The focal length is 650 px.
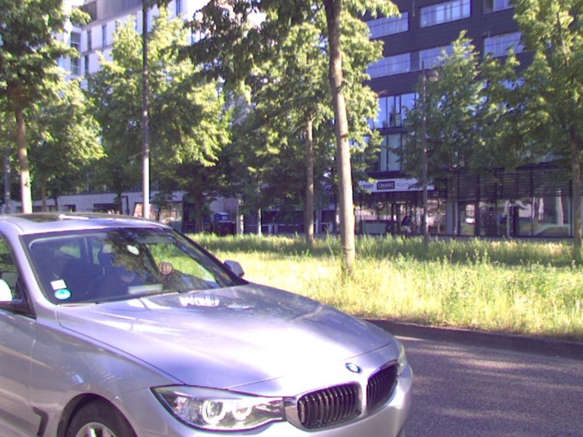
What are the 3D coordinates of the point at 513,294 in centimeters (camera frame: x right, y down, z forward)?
(283, 94, 832)

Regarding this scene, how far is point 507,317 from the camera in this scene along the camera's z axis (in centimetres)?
756

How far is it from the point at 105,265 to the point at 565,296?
6.01 meters

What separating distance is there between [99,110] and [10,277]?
32043mm

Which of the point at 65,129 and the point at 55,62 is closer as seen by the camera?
the point at 55,62

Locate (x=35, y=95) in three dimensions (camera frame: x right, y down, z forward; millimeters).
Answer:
(-6379, -2973, 16165)

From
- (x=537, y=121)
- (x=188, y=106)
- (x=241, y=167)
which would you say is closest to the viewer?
(x=537, y=121)

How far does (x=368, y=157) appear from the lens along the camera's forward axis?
1515 inches

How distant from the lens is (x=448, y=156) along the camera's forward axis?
3223 centimetres

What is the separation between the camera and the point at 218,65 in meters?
11.8

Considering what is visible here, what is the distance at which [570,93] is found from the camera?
60.4 feet

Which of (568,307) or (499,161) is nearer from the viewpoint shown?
(568,307)

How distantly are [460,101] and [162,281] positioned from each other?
98.5 ft

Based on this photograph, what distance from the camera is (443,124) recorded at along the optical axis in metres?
32.0

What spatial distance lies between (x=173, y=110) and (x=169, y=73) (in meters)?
2.30

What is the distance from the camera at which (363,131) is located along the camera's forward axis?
91.0ft

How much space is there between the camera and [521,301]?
820 cm

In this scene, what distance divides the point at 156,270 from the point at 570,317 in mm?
5004

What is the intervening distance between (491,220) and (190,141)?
78.8 feet

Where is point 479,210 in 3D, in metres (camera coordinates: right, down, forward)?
(13.57, -0.58, 47.11)

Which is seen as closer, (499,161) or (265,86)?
(499,161)

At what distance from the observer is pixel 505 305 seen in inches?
313

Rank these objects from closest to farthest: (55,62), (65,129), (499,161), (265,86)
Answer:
(55,62) → (499,161) → (265,86) → (65,129)
